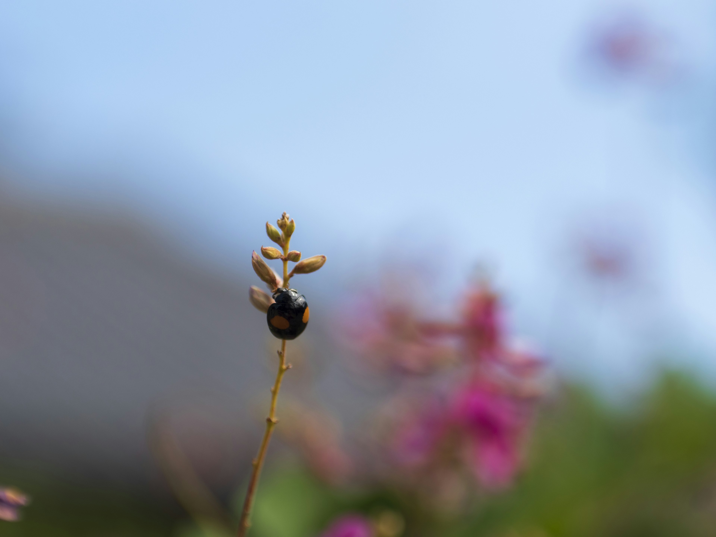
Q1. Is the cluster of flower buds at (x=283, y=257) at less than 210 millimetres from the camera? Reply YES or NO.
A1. YES

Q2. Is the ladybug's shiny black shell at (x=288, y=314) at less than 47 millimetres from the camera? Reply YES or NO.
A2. NO

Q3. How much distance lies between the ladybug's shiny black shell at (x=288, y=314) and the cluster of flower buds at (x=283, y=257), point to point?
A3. My estimate is 7 millimetres.

